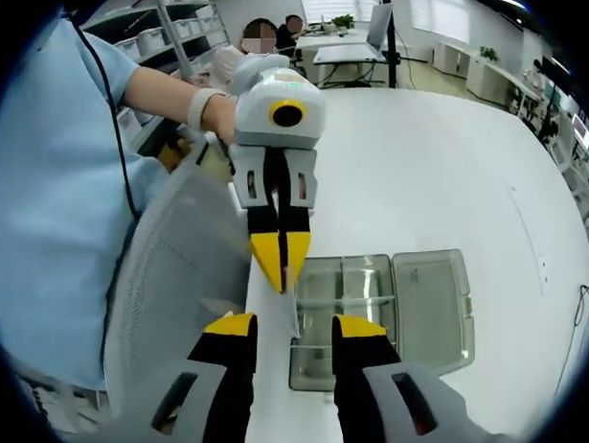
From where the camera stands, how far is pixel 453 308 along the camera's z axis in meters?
0.182

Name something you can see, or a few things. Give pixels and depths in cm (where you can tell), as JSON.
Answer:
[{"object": "divider", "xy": [292, 316]}, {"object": "box", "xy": [371, 309], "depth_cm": 23.3}]

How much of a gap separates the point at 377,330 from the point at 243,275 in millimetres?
292

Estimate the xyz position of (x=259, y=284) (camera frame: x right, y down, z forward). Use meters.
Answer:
(-0.052, 0.092, 0.285)

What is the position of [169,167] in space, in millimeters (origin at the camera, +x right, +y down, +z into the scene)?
(-1109, -488, 1518)

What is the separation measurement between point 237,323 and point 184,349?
23.5cm

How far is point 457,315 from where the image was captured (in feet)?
0.573

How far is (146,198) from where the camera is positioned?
8.49 inches

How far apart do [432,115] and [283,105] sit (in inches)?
22.15

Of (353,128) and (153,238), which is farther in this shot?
(353,128)

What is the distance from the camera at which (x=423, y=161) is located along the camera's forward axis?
346 mm

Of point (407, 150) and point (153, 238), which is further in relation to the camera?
point (407, 150)

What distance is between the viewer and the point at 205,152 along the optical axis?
1881mm

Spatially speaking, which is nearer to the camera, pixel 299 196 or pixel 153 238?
pixel 299 196

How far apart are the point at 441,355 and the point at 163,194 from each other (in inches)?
16.09

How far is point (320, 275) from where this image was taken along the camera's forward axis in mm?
273

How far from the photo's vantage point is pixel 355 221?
30.7 centimetres

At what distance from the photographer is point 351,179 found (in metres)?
0.354
